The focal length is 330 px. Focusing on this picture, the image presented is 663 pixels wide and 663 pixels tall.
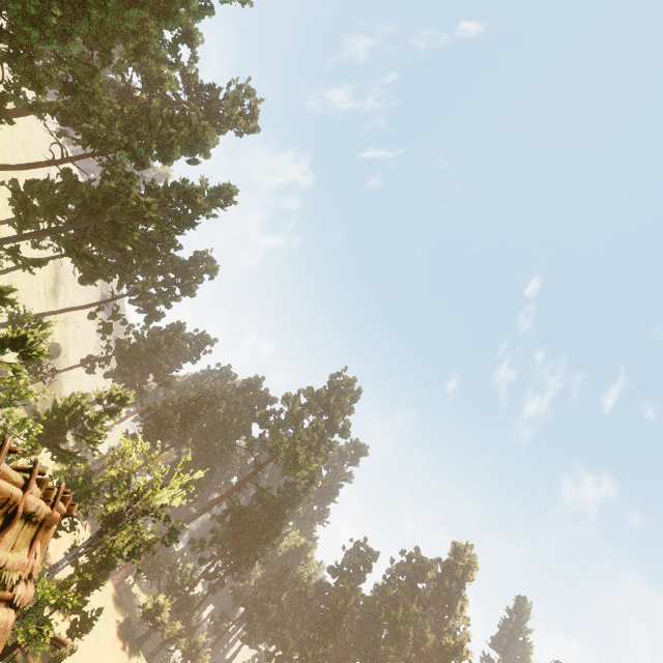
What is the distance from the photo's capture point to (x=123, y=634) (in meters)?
41.0

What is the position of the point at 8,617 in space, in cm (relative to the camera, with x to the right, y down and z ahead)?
(-802, 712, 823)

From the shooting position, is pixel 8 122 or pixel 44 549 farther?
pixel 8 122

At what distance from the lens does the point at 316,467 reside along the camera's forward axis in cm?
6141

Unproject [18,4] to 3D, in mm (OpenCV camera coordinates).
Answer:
(-15716, -16391, 16625)

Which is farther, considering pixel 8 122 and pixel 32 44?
pixel 8 122

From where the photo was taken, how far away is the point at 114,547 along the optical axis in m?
24.0

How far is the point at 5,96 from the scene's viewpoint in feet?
81.9

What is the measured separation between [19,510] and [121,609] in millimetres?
53552

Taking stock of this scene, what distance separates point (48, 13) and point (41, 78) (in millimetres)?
7068

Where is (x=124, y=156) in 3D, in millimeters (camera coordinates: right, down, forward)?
(-21275, -17969, 34125)

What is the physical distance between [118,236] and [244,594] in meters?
81.1

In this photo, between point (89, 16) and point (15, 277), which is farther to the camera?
point (15, 277)

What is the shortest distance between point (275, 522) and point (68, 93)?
62.1 meters

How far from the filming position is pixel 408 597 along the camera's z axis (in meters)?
62.3

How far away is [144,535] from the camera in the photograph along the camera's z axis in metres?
24.2

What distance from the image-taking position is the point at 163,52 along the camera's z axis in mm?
35438

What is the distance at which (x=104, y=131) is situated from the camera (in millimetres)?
30844

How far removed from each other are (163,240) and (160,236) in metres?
0.62

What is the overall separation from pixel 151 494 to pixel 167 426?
1053 inches

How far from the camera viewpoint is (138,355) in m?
54.3

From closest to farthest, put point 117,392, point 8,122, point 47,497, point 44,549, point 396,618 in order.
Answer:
point 47,497
point 44,549
point 8,122
point 117,392
point 396,618

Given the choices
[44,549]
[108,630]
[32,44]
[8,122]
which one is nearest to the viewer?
[44,549]
